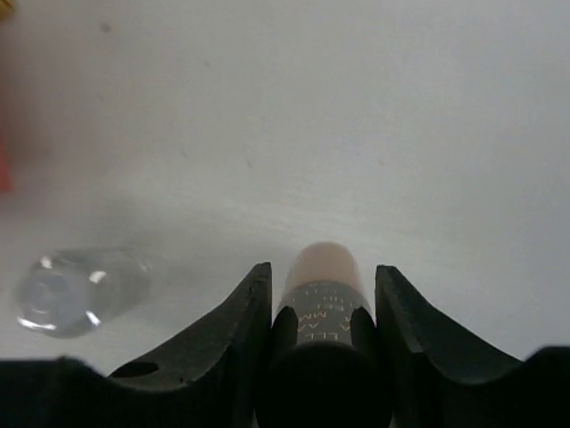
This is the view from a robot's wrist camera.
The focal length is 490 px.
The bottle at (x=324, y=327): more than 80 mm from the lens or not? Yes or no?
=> Yes
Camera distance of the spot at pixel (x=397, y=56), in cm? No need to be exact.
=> 34 cm
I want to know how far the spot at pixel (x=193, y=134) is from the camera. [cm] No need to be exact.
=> 34 cm
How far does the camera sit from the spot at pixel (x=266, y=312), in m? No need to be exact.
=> 0.13 m
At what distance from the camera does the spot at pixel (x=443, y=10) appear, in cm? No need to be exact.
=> 34 cm
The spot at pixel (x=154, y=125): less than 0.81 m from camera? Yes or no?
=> Yes
